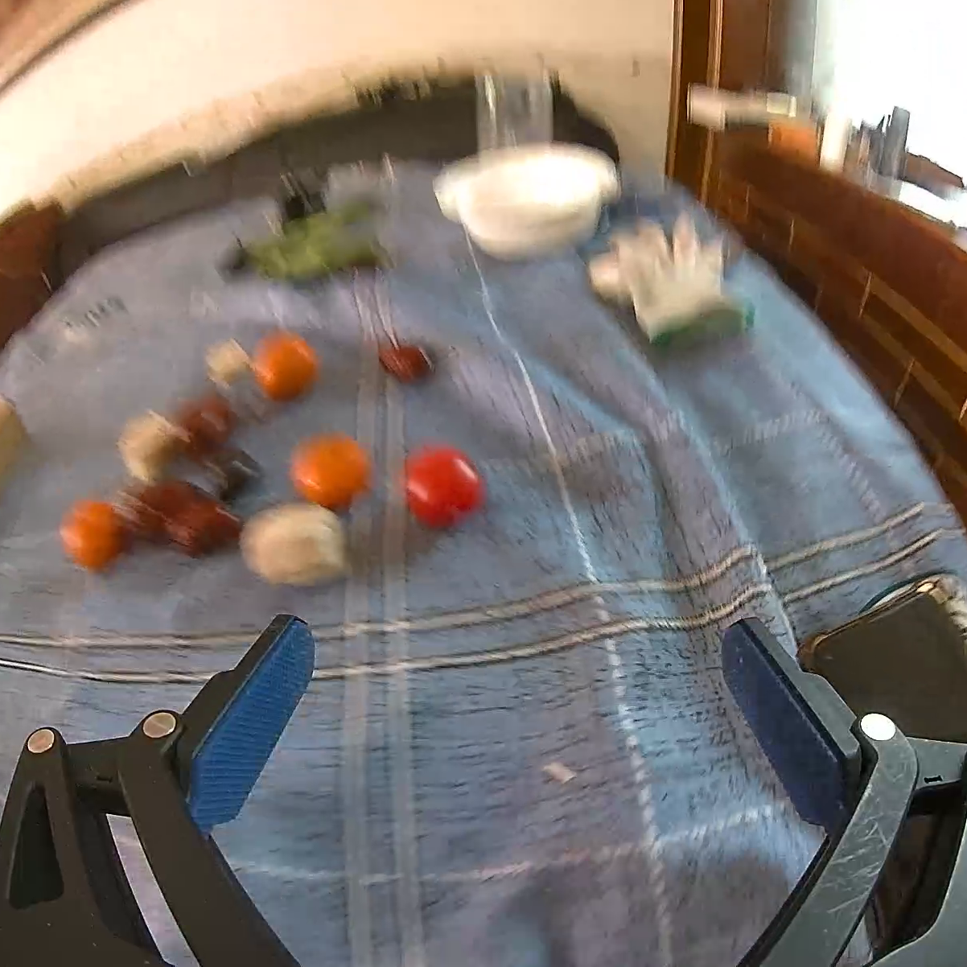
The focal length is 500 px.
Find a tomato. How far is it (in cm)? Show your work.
Position in the image: (442, 482)
Opposite edges: (419, 451), (461, 518)
Span in the image = sqrt((461 - 419)^2 + (518 - 451)^2) = 79 px
Physical span ≈ 3.1 cm
Depth = focal length * physical span / span in the image = 500 * 3.1 / 79 = 19.6 cm
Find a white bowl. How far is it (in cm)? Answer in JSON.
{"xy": [527, 184], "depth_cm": 40.7}
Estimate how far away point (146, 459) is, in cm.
20.5
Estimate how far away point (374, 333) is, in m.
0.290
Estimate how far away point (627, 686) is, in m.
0.143
